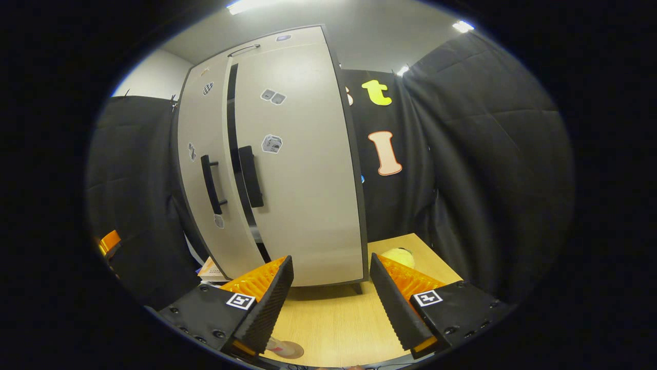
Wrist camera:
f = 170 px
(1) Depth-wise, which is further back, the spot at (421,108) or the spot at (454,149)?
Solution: The spot at (421,108)
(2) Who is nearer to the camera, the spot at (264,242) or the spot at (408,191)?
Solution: The spot at (264,242)
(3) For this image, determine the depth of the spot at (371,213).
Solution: 38.0 inches
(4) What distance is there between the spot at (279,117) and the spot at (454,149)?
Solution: 35.9 inches
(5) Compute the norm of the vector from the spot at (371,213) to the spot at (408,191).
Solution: 12.5 inches
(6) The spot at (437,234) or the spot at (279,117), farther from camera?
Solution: The spot at (437,234)
